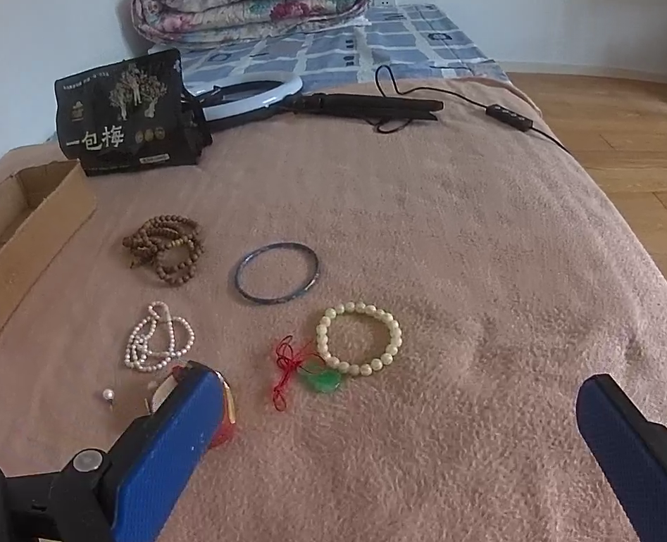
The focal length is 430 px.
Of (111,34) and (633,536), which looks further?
(111,34)

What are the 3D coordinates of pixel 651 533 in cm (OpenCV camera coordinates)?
(6.0, 5.5, 5.7)

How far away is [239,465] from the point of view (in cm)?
23.7

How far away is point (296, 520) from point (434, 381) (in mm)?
119

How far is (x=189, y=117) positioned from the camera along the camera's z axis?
51.5 cm

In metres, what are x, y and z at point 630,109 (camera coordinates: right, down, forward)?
(1.106, -0.607, 1.271)

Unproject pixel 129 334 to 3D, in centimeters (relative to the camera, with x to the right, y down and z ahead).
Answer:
(-16.7, 5.3, 32.5)

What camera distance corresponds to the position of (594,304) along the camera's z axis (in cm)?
28.1

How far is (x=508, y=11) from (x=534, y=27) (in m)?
0.14

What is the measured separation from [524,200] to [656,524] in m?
0.37

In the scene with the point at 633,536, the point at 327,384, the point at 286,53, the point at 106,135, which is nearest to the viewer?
the point at 633,536

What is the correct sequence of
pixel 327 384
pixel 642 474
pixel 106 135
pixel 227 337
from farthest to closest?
pixel 106 135
pixel 227 337
pixel 327 384
pixel 642 474

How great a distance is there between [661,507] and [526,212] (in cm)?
35.0

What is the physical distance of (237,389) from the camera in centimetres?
27.9

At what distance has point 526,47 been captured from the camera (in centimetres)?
152.8

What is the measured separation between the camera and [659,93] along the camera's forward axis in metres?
1.39

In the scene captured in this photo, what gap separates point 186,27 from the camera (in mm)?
1096

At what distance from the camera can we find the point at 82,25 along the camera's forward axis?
88.9 cm

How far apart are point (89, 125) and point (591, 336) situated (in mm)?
642

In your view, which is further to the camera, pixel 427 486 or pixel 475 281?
pixel 475 281

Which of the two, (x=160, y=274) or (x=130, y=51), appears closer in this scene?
(x=160, y=274)

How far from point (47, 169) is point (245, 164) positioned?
11.02 inches

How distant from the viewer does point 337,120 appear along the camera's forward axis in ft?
1.89
